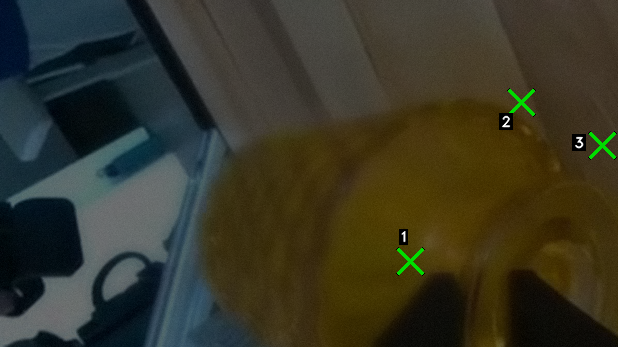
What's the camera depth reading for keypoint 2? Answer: About 15.0 cm.
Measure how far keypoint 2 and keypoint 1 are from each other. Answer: About 5.4 cm.
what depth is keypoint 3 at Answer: About 13.8 cm.
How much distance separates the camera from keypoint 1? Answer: About 11.9 cm.
